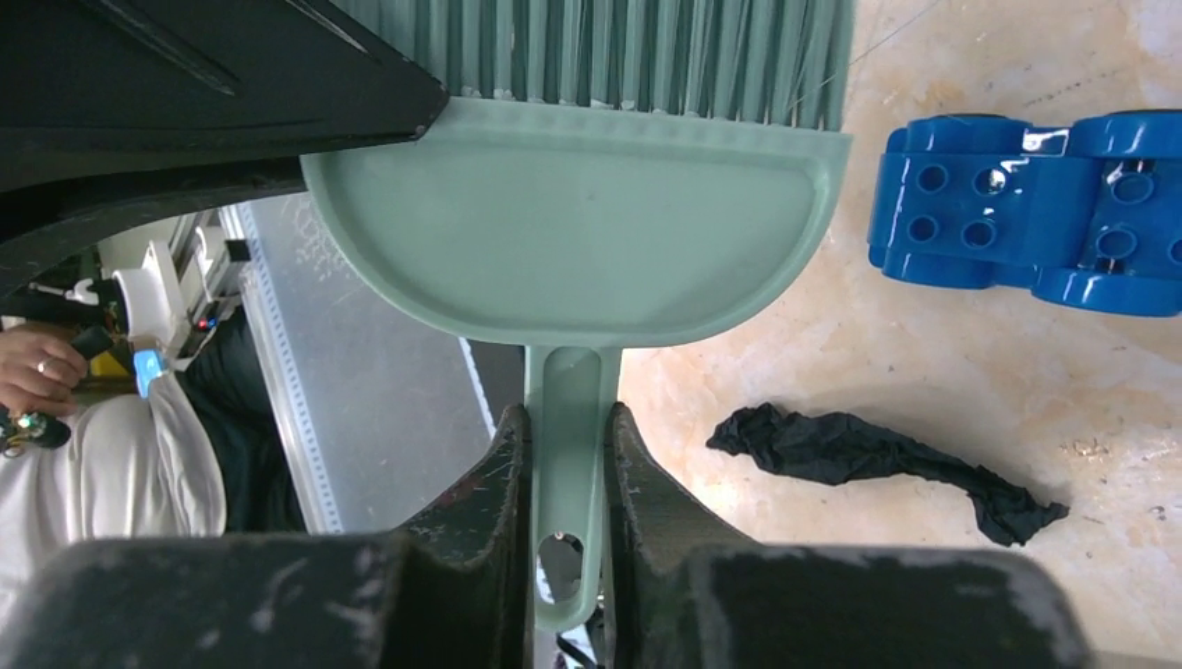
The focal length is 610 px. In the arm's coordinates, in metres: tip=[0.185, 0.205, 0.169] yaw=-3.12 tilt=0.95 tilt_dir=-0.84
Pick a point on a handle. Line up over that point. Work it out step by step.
Handle: at (572, 375)
Where the gripper would land: (575, 421)
Error right in the image ≈ 0.002 m
Error up in the image ≈ 0.013 m
Image right, in the arm's axes = (cos(yaw), sin(yaw)) = (cos(-3.12), sin(-3.12)) = (-1.000, -0.022)
Image up, in the arm's axes = (-sin(yaw), cos(yaw)) = (0.022, -1.000)
Move = error right · image right + error up · image up = 0.002 · (-1.000, -0.022) + 0.013 · (0.022, -1.000) = (-0.002, -0.013) m
Target = tip + move = (0.185, 0.205) + (-0.002, -0.013) = (0.183, 0.192) m
Distance to move = √((-0.002)² + (-0.013)²) = 0.013 m
Lined up to begin with (within 0.02 m)? 0.013 < 0.02, so yes
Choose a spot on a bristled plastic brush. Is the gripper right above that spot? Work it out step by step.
Bristled plastic brush: at (593, 222)
Where the gripper would land: (575, 421)
Error right in the image ≈ 0.013 m
Error up in the image ≈ 0.049 m
Image right, in the arm's axes = (cos(yaw), sin(yaw)) = (cos(-3.12), sin(-3.12)) = (-1.000, -0.022)
Image up, in the arm's axes = (-sin(yaw), cos(yaw)) = (0.022, -1.000)
Move = error right · image right + error up · image up = 0.013 · (-1.000, -0.022) + 0.049 · (0.022, -1.000) = (-0.012, -0.049) m
Target = tip + move = (0.185, 0.205) + (-0.012, -0.049) = (0.173, 0.156) m
Distance to move = √((-0.012)² + (-0.049)²) = 0.050 m
Lined up (within 0.02 m)? 0.050 ≥ 0.02, so no
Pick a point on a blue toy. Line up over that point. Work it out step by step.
Blue toy: at (1019, 205)
Where the gripper would land: (575, 421)
Error right in the image ≈ 0.070 m
Error up in the image ≈ 0.054 m
Image right, in the arm's axes = (cos(yaw), sin(yaw)) = (cos(-3.12), sin(-3.12)) = (-1.000, -0.022)
Image up, in the arm's axes = (-sin(yaw), cos(yaw)) = (0.022, -1.000)
Move = error right · image right + error up · image up = 0.070 · (-1.000, -0.022) + 0.054 · (0.022, -1.000) = (-0.069, -0.056) m
Target = tip + move = (0.185, 0.205) + (-0.069, -0.056) = (0.116, 0.149) m
Distance to move = √((-0.069)² + (-0.056)²) = 0.089 m
Lined up to begin with (within 0.02 m)? 0.089 ≥ 0.02, so no
